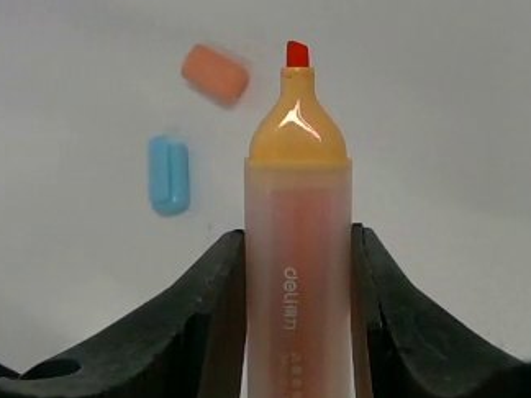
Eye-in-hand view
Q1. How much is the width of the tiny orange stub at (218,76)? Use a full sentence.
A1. The tiny orange stub at (218,76) is approximately 2.4 centimetres in width.

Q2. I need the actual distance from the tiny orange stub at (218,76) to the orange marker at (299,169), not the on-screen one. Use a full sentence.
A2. Going straight from the tiny orange stub at (218,76) to the orange marker at (299,169) covers 25.3 centimetres.

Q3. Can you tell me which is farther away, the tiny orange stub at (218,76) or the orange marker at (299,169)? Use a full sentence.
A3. As for the tiny orange stub at (218,76) and the orange marker at (299,169), the farther away is the tiny orange stub.

